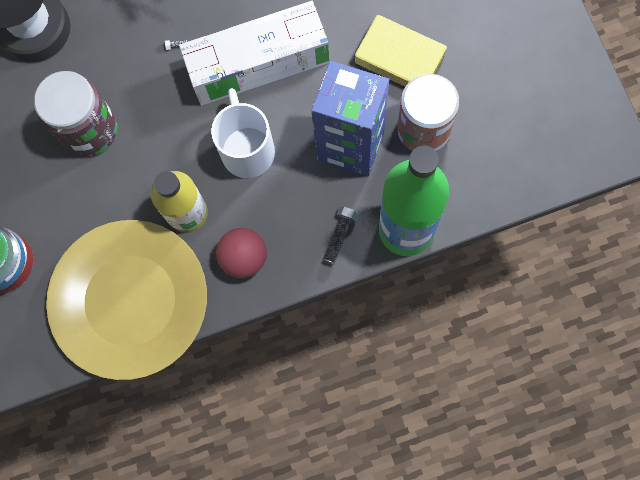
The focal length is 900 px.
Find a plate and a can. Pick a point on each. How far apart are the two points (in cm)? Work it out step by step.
Plate: pixel (126, 299), depth ≈ 120.7 cm
Can: pixel (427, 112), depth ≈ 114.0 cm
Gap across the image ≈ 46.5 cm
Depth gap = 120.7 − 114.0 = 6.7 cm
Straight-line distance = √(gap across the image² + depth gap²) = √(46.5² + 6.7²) = 47.0 cm
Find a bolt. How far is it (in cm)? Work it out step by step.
Pixel: (340, 232)
Opposite edges: (328, 262), (350, 208)
Apparent span = √((350 − 328)² + (262 − 208)²) = 58 px
Actual span ≈ 7.8 cm
Distance = focal length × actual span ÷ apparent span = 900 × 7.8 ÷ 58 = 121.0 cm
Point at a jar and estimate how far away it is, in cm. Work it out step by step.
Pixel: (75, 113)
Opposite edges: (44, 79), (107, 147)
Apparent span = √((107 − 44)² + (147 − 79)²) = 93 px
Actual span ≈ 13.0 cm
Distance = focal length × actual span ÷ apparent span = 900 × 13.0 ÷ 93 = 125.8 cm
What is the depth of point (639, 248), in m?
1.93
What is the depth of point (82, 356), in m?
1.18
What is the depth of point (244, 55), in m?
1.21
